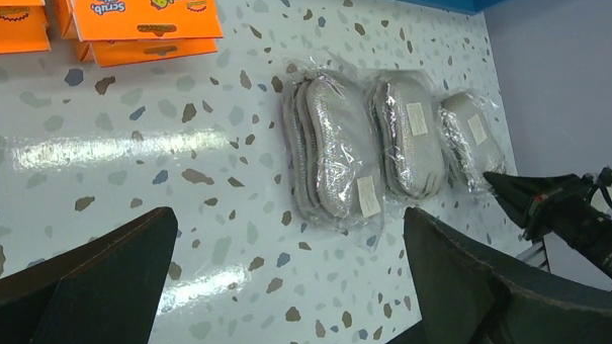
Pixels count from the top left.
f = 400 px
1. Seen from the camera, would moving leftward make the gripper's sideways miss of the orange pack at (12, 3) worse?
no
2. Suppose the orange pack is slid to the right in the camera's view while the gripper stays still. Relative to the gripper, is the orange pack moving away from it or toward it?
toward it
